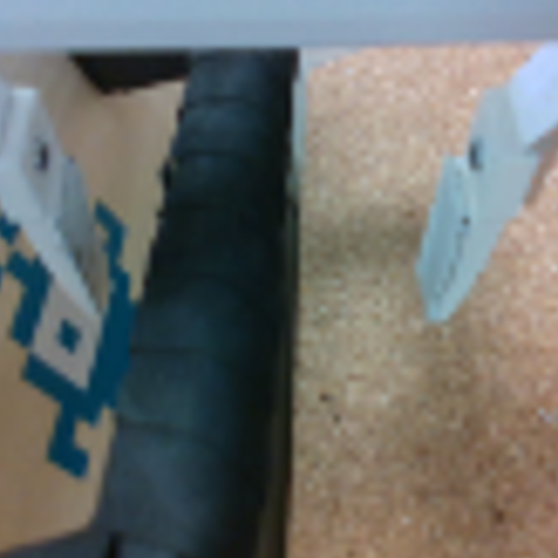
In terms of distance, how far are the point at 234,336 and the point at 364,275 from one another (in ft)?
0.63

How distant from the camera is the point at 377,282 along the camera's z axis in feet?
1.07

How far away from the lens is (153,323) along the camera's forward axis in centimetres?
14.8

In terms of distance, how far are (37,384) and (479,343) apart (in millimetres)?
171

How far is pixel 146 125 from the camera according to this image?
11.14 inches

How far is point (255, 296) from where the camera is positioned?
0.15 m

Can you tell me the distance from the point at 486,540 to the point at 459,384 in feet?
0.20

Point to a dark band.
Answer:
[207, 316]

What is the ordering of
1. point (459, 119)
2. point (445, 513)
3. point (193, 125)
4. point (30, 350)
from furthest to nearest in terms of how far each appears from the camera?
1. point (459, 119)
2. point (445, 513)
3. point (30, 350)
4. point (193, 125)

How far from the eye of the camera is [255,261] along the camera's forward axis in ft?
0.51

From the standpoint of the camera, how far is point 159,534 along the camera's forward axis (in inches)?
4.83

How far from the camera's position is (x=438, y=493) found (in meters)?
0.26

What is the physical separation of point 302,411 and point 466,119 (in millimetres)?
172

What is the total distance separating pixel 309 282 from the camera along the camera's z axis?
1.118ft

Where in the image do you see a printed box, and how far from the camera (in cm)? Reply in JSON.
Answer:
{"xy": [44, 336], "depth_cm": 21.0}

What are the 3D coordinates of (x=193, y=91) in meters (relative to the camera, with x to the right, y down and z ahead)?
(-0.022, -0.049, 0.189)

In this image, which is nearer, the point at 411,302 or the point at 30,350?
the point at 30,350

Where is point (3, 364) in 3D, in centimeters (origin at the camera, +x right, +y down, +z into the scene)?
(-7.4, 2.3, 19.5)

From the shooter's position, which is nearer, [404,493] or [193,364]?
[193,364]
